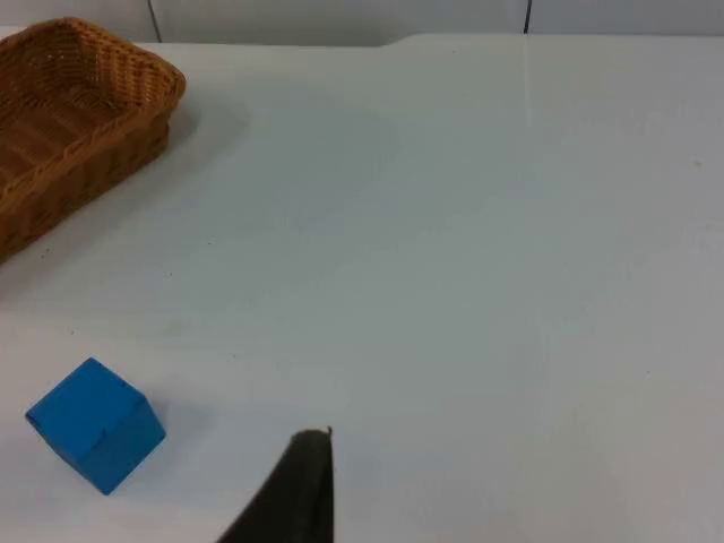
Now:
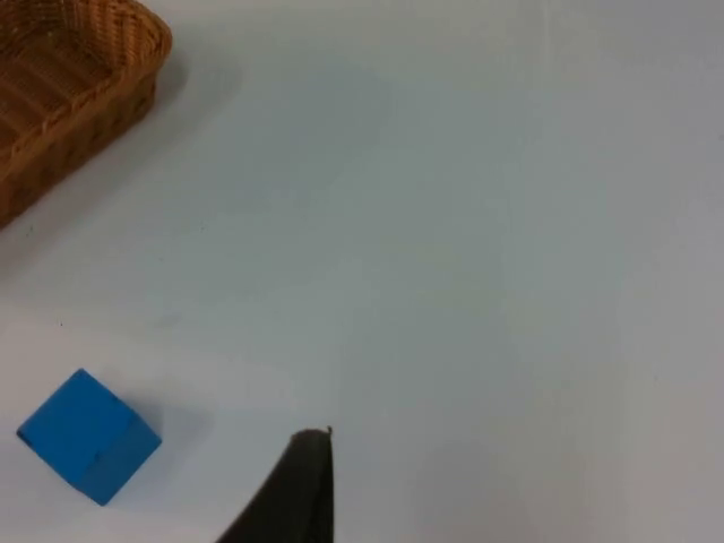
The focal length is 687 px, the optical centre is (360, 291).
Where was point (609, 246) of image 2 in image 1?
[595, 255]
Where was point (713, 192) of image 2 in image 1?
[690, 209]
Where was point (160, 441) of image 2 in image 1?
[164, 434]
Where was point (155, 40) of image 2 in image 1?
[170, 83]
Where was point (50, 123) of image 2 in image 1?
[71, 150]
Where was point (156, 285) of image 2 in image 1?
[164, 297]
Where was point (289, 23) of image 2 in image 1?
[292, 79]
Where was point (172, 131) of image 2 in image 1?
[183, 168]
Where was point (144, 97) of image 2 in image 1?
[158, 136]
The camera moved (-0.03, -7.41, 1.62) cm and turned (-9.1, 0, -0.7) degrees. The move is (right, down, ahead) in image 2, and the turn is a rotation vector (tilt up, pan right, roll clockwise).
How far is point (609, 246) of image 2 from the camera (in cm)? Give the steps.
In image 1: (595, 255)
Lens distortion: small
Corrected for the turn = (595, 255) rotated by (9.1, 0, 0.7) degrees = (601, 147)
Parallax in y = 147 - 246 = -99 px
Pixels from centre = 147 - 291 = -144 px
Depth = (focal length * move down - pixels from centre * move ahead) / parallax = (687 * (-7.41) - (-144) * 1.62) / (-99) = (-5090.67 - (-233.28)) / (-99) = -4857.39 / (-99) = 49.1 cm
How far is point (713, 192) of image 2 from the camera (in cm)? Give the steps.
In image 1: (690, 209)
Lens distortion: small
Corrected for the turn = (690, 209) rotated by (9.1, 0, 0.7) degrees = (702, 99)
Parallax in y = 99 - 192 = -93 px
Pixels from centre = 99 - 291 = -192 px
Depth = (focal length * move down - pixels from centre * move ahead) / parallax = (687 * (-7.41) - (-192) * 1.62) / (-93) = (-5090.67 - (-311.04)) / (-93) = -4779.63 / (-93) = 51.4 cm
